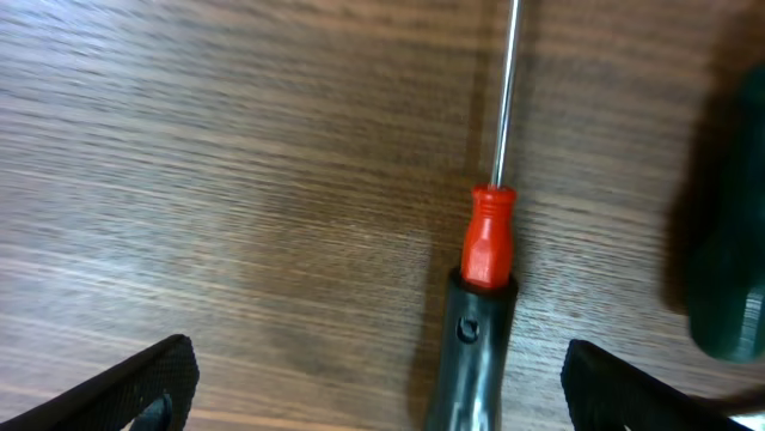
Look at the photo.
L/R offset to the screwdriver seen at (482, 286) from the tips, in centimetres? 2.5 cm right
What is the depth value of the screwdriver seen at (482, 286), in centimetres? 9.4 cm
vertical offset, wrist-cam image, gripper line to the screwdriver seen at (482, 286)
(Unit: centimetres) 1.6 cm up
